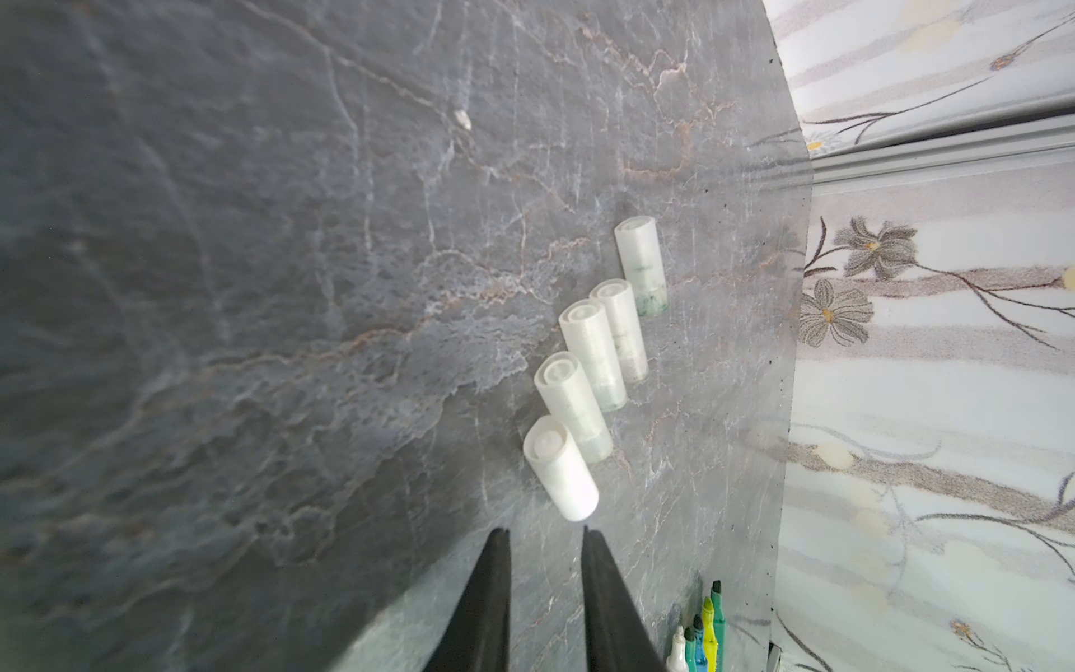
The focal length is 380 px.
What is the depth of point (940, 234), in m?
0.514
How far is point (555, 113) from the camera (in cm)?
11.7
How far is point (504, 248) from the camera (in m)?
0.105
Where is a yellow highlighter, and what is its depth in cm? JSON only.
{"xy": [707, 605], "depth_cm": 26.2}
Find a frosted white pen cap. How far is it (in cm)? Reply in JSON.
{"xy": [550, 451], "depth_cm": 10.9}
